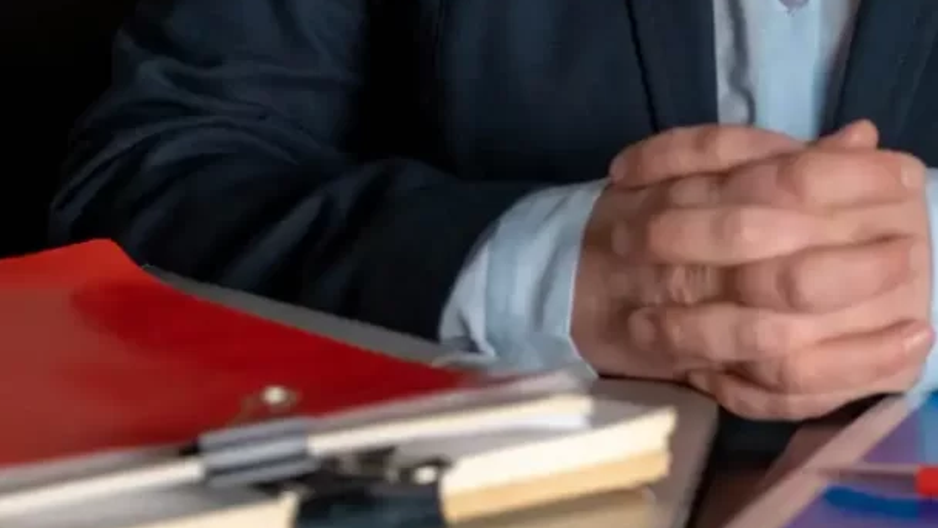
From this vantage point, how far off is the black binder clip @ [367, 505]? approximately 31.1 inches
